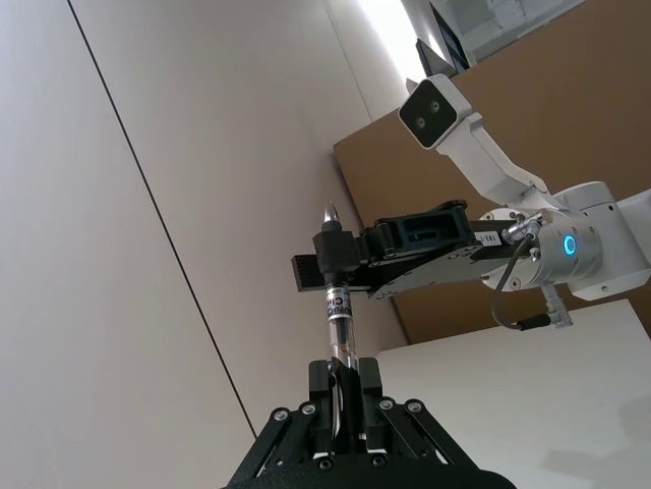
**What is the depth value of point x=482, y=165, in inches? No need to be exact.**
approx. 12 inches

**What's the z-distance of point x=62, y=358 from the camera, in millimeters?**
approx. 402 millimeters

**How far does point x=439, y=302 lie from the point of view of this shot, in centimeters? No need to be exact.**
approx. 102 centimeters

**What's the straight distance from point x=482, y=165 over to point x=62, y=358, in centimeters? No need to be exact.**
approx. 44 centimeters

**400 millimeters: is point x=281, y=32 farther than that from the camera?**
yes

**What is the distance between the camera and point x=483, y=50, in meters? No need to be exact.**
approx. 3.00 meters

